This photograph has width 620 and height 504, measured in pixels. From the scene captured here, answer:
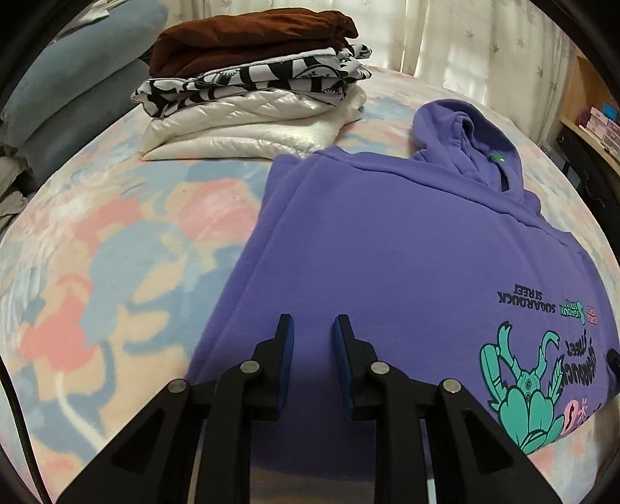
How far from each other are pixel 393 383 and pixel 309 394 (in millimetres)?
43

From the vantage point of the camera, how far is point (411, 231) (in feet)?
0.500

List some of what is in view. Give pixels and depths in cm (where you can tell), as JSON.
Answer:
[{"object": "purple hoodie", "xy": [388, 248], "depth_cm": 14.3}, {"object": "floral bedspread", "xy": [116, 252], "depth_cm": 15.4}, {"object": "shelf", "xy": [591, 139]}]

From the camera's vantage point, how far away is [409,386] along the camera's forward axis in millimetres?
64

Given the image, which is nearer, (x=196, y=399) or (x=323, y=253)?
(x=196, y=399)

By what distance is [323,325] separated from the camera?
4.47 inches

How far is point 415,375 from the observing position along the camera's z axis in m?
0.095

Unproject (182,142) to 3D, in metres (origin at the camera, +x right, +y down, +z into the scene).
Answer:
(-0.162, -0.155, 0.248)

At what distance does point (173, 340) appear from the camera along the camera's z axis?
0.390 feet

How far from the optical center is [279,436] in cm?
8.2

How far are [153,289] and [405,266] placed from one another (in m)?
0.165

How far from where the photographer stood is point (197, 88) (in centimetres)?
19.9

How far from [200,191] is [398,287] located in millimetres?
196

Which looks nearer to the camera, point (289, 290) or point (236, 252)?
point (289, 290)

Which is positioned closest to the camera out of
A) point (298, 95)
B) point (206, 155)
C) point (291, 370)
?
point (291, 370)

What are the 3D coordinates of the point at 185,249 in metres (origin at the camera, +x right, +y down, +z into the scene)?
(-0.093, -0.010, 0.162)

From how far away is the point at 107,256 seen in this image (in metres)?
0.151

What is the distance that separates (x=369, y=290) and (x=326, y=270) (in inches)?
1.04
